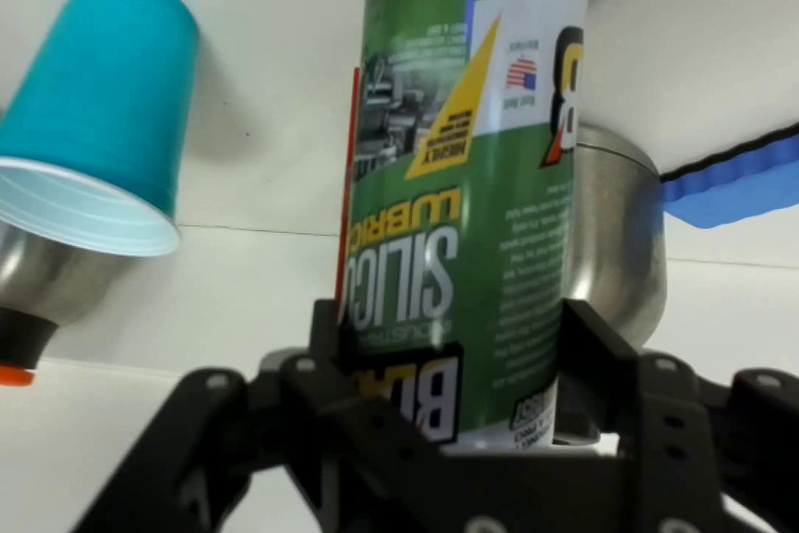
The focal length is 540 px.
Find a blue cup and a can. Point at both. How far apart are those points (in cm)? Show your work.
Blue cup: at (71, 175), depth ≈ 20.1 cm
Can: at (472, 61), depth ≈ 12.6 cm
Gap across the image ≈ 13.2 cm
Depth gap = 20.1 − 12.6 = 7.5 cm
Distance = √(gap across the image² + depth gap²) = √(13.2² + 7.5²) = 15.2 cm
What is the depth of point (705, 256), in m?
0.452
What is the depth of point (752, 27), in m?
0.236
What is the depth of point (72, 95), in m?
0.219
